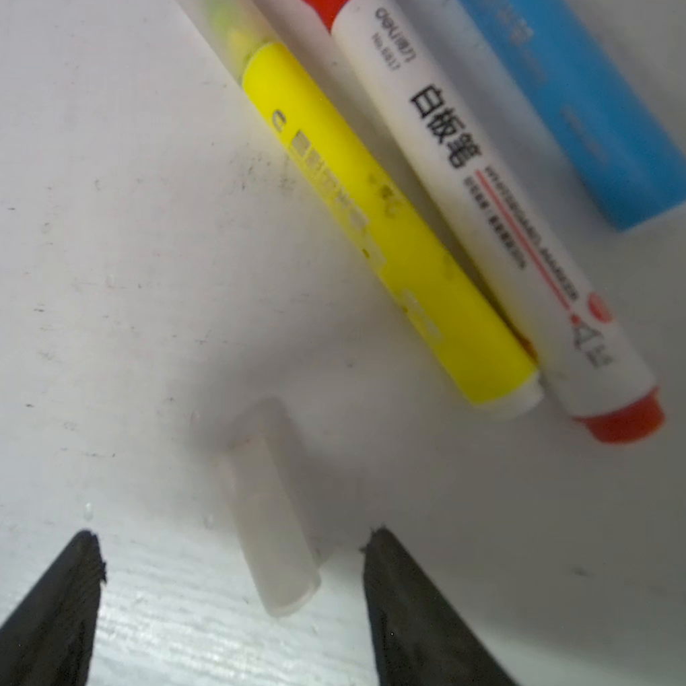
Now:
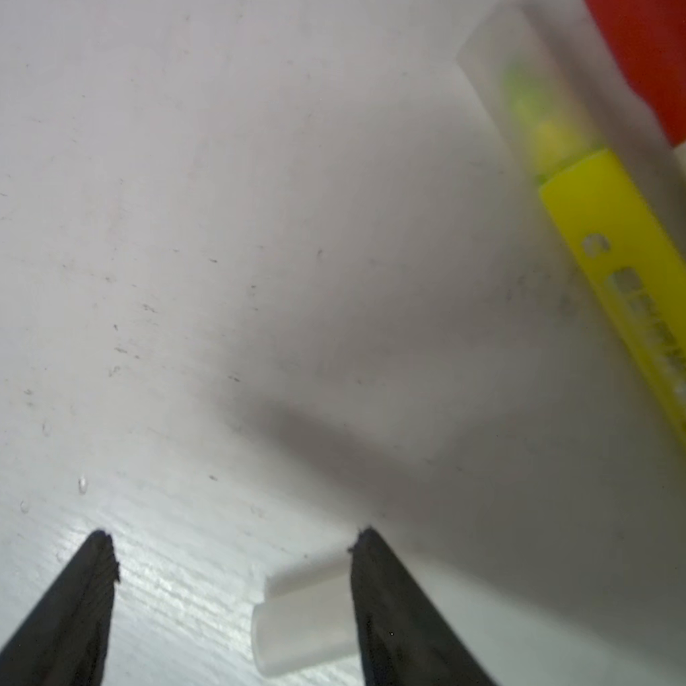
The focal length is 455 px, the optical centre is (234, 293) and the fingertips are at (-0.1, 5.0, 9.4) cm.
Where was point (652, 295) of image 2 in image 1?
[316, 148]
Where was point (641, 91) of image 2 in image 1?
[306, 0]
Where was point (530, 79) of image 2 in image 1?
out of view
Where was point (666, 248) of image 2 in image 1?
[323, 108]
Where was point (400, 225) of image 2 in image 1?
[153, 144]
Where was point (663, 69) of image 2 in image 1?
out of view
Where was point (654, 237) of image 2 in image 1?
[312, 101]
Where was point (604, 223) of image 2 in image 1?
[278, 99]
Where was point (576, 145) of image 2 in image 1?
[252, 42]
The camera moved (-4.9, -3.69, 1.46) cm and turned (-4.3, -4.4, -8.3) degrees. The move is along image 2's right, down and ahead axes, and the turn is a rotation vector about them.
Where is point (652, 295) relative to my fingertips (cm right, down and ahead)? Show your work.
In image 1: (316, 148)
Lens distortion: small
With the camera's turn undone = (316, 148) rotated by (4.3, 4.4, 8.3) degrees = (379, 123)
Disparity in x = 379 - 652 = -273 px
Pixels from centre = 379 - 234 = 145 px
Depth = (focal length * move right - pixels from centre * move ahead) / disparity = (455 * (-4.9) - 145 * 1.46) / (-273) = (-2229.5 - 211.7) / (-273) = -2441.2 / (-273) = 8.9 cm
Right of the camera = (x - centre x) * depth / focal length = (652 - 234) * 8.9 / 455 = 8.2 cm
Down from the camera = (y - centre y) * depth / focal length = (295 - 293) * 8.9 / 455 = 0.0 cm
From the fingertips = (right, down, depth) - fingertips = (8.2, 0.0, 8.9) - (-0.1, 5.0, 9.4) = (8.3, -5.0, -0.5) cm
Would closing now pinch that exact spot? no
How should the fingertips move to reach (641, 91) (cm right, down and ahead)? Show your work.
In image 1: (306, 0)
Lens distortion: small
With the camera's turn undone = (306, 0) rotated by (4.3, 4.4, 8.3) degrees = (395, -40)
Disparity in x = 395 - 641 = -246 px
Pixels from centre = 395 - 234 = 161 px
Depth = (focal length * move right - pixels from centre * move ahead) / disparity = (455 * (-4.9) - 161 * 1.46) / (-246) = (-2229.5 - 235.06) / (-246) = -2464.56 / (-246) = 10.0 cm
Right of the camera ≈ 9.0 cm
Down from the camera ≈ -4.2 cm
From the fingertips = (right, down, depth) - fingertips = (9.0, -4.2, 10.0) - (-0.1, 5.0, 9.4) = (9.1, -9.2, 0.6) cm
Would closing now pinch that exact spot? no
